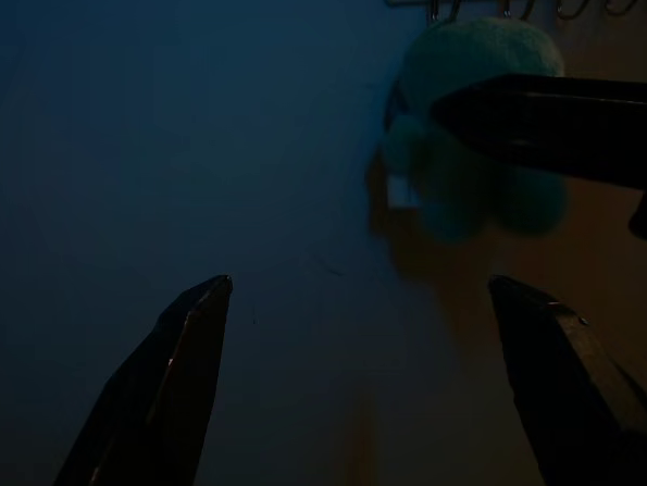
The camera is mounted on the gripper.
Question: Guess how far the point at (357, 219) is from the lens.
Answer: In this image, the depth of the point at (357, 219) is roughly 0.246 m.

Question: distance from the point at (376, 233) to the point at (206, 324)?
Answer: Straight-line distance, the point at (376, 233) to the point at (206, 324): 0.168 m.

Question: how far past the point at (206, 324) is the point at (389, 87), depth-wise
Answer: The front-to-back separation from the point at (206, 324) back to the point at (389, 87) is 0.149 m.

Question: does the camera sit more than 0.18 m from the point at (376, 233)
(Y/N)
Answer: Y.

